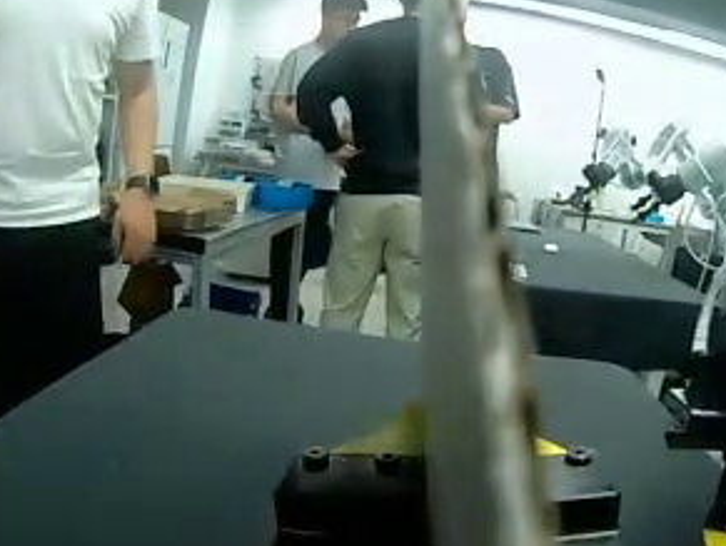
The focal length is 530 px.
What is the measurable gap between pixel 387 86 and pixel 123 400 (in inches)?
47.46

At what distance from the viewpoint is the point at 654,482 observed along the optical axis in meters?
0.416

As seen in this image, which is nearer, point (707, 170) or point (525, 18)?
point (707, 170)

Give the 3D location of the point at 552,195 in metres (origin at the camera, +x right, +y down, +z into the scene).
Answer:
(1.566, -0.632, 4.127)

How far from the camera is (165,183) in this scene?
5.720 feet

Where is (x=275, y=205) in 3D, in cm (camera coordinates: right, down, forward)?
(-33.3, -24.9, 196.6)

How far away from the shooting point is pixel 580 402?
23.21 inches

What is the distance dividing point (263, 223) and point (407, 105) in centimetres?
62.0

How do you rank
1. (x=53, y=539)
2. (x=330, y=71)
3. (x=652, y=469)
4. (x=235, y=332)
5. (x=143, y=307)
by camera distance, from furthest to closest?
(x=143, y=307), (x=330, y=71), (x=235, y=332), (x=652, y=469), (x=53, y=539)

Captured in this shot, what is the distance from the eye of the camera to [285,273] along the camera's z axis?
2355 millimetres

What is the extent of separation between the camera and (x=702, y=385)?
0.860 ft

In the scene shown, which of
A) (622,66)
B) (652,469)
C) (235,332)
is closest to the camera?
(652,469)

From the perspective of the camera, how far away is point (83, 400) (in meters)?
0.478

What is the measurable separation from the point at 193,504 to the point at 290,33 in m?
4.626

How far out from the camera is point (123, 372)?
1.816ft

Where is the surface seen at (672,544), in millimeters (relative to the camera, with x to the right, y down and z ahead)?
(234, 228, 327)

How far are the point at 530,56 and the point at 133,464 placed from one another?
14.209 ft

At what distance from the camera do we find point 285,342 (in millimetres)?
709

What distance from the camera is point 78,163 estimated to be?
78.0 centimetres

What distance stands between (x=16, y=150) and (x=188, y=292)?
154.4 centimetres

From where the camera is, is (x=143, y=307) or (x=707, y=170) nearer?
(x=707, y=170)

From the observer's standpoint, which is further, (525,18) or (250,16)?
(250,16)

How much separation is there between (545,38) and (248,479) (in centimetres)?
437.5
